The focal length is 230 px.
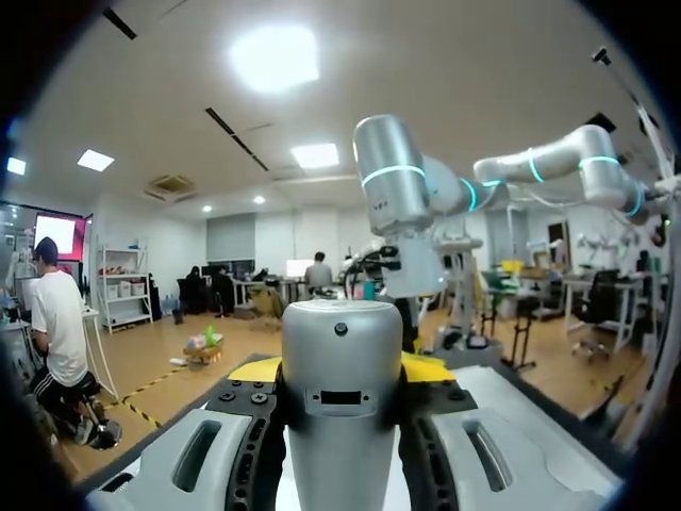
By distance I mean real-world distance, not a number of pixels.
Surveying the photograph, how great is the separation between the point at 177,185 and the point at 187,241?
6.340 feet

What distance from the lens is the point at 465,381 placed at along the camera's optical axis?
38.3cm

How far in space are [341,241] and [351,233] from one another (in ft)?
0.938

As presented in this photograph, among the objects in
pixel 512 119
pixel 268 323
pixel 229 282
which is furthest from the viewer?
pixel 229 282

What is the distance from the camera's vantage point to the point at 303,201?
15.686 ft

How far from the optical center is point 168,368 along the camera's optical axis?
1.617 m

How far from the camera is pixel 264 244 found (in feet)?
16.213

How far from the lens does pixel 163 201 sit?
3.453 metres

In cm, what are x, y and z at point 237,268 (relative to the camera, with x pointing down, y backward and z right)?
(12.3, -493.9, -257.5)

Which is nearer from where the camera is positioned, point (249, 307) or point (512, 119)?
point (512, 119)

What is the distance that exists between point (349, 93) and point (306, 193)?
8.895 ft

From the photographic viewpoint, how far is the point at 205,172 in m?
2.924

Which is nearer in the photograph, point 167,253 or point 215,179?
point 215,179

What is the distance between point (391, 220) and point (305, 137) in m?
2.724

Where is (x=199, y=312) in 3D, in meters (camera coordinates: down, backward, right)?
(1.141, -4.385, -3.424)

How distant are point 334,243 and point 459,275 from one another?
10.856 feet

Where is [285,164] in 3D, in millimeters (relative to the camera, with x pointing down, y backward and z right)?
(-1532, -3162, -932)

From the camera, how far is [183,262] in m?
4.422

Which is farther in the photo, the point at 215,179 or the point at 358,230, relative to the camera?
the point at 358,230

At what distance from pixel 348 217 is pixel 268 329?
2.892 meters

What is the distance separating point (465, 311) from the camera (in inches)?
73.88

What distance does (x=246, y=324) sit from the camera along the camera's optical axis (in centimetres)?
378.1

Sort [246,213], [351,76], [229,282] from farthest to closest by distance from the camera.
[246,213], [229,282], [351,76]
